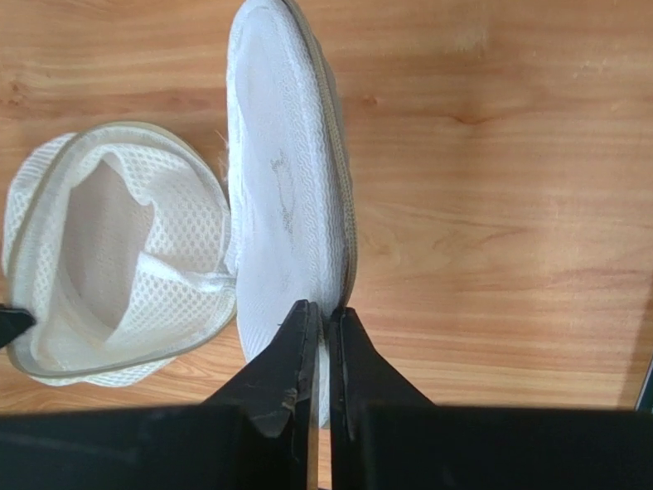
point (218, 358) depth estimate (millimetres) ... 381
straight-line distance point (384, 27) to point (218, 358) (millimetres) ... 245
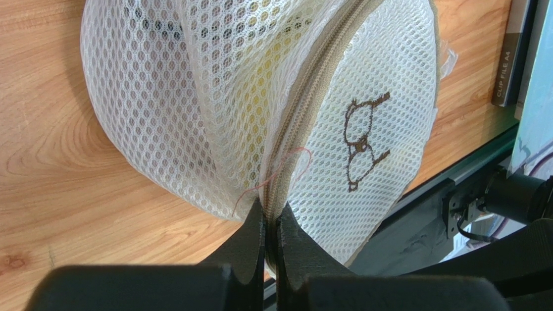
point (423, 224) depth estimate (millimetres) ... 398
straight-line distance point (125, 197) to point (423, 224) (millimetres) ... 347
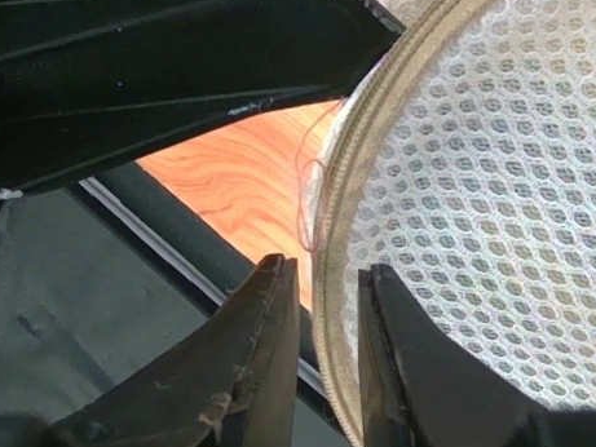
point (556, 169) depth estimate (millimetres) ... 159
straight-line distance point (135, 213) to point (361, 133) (millimetres) ... 196
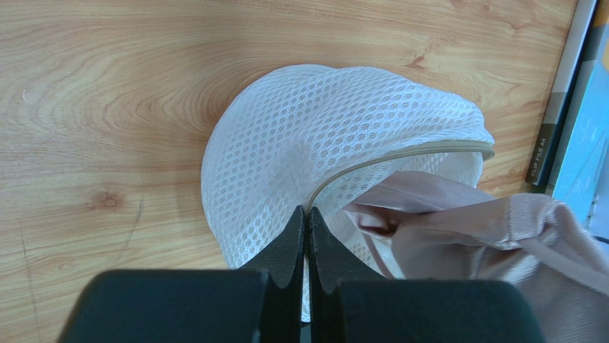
point (459, 73) depth estimate (millimetres) ... 309
straight-line distance point (459, 73) to point (106, 212) (millimetres) ... 324
